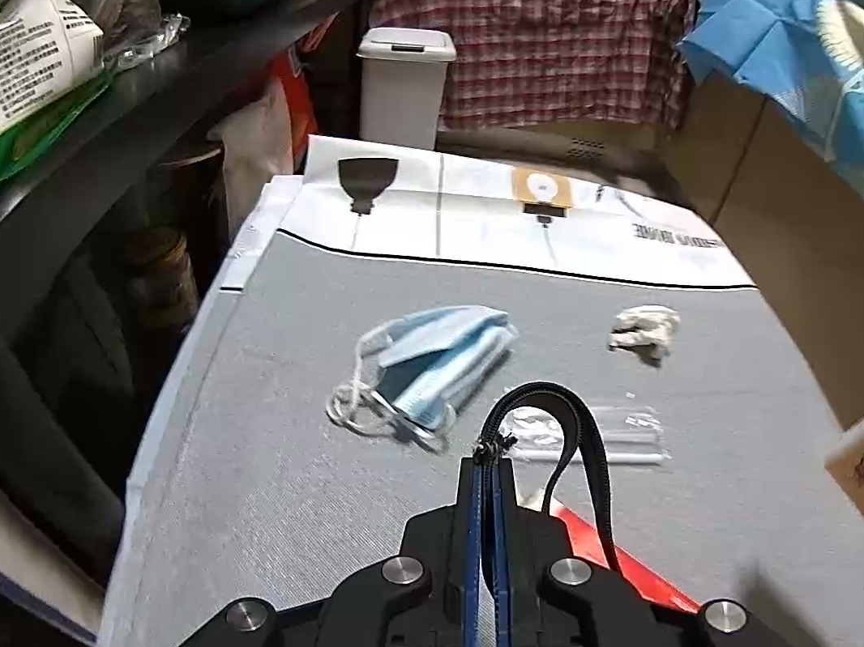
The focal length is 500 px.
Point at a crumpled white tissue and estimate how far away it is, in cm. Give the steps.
Pixel: (640, 325)
Edge pixels: (636, 353), (653, 305)
Apparent size = sqrt((653 - 636)^2 + (353 - 305)^2) = 51 px
Real size: about 3.7 cm
Distance = focal length * real size / apparent size = 500 * 3.7 / 51 = 36.3 cm
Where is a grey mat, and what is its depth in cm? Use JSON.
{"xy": [293, 468], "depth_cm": 23.5}
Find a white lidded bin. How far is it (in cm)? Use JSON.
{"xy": [404, 84], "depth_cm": 89.2}
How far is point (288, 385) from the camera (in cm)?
26.8
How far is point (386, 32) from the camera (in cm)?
90.8
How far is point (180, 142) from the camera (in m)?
0.444
